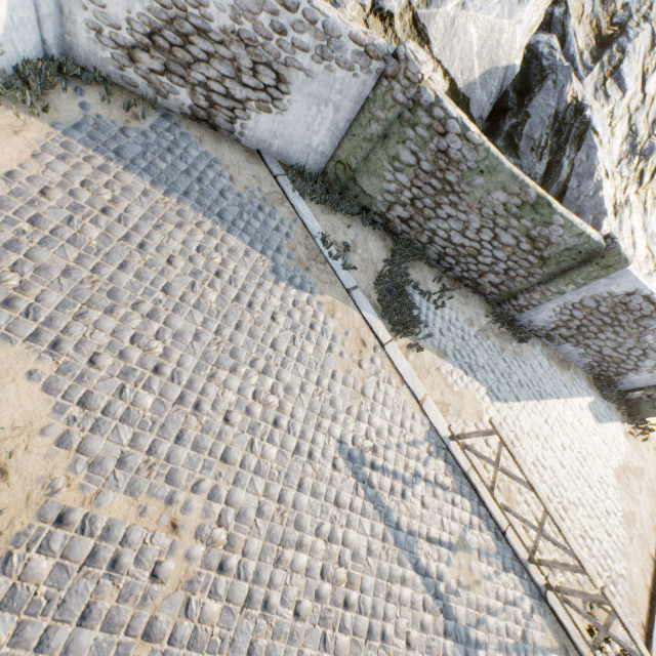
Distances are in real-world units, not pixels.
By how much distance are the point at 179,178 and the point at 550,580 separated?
10.9 meters

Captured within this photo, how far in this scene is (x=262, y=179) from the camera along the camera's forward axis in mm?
7379

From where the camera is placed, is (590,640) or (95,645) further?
(590,640)

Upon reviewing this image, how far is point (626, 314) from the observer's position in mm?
8867

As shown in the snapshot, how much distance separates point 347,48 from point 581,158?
6.93m

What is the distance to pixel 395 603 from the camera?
5.23 m

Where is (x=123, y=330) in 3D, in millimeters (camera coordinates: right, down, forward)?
(-3022, 38, 4848)

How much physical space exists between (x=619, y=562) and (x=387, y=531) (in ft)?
23.7

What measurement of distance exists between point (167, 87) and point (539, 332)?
38.1ft

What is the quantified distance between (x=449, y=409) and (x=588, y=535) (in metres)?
4.96

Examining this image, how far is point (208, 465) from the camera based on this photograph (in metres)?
4.71

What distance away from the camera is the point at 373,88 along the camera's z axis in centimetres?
631

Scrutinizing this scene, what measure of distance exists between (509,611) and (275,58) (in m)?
11.2

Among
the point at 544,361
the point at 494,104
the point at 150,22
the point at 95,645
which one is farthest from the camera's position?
the point at 544,361

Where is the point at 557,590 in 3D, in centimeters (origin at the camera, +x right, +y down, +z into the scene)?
(457, 524, 654)

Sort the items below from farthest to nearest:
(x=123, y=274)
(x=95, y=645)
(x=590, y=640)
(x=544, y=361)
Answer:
(x=544, y=361) → (x=590, y=640) → (x=123, y=274) → (x=95, y=645)

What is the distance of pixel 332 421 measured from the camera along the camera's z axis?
233 inches

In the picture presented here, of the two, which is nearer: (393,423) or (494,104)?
(393,423)

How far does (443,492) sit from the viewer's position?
21.3ft

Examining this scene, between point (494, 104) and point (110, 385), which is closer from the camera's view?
point (110, 385)

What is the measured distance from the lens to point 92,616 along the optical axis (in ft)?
11.9

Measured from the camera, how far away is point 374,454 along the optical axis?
6078 mm

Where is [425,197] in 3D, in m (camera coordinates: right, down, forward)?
(2.31, -3.09, 7.75)
